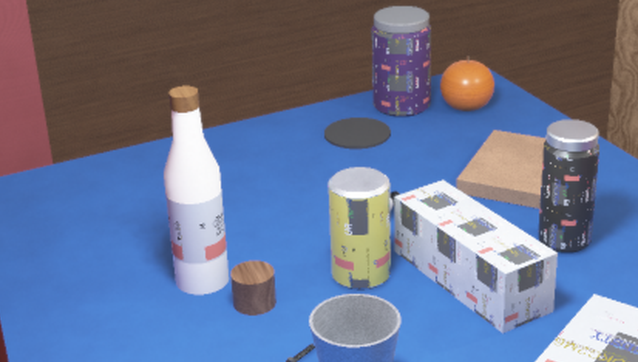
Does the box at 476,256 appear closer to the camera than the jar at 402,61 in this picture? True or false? true
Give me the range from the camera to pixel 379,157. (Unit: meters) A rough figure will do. 1.5 m
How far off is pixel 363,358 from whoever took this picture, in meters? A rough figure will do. 1.0 m
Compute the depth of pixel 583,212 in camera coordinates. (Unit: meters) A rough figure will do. 1.3 m
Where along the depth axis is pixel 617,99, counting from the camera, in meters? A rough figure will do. 2.0 m
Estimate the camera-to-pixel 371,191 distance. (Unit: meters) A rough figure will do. 1.2 m
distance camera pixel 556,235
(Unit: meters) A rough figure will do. 1.3 m
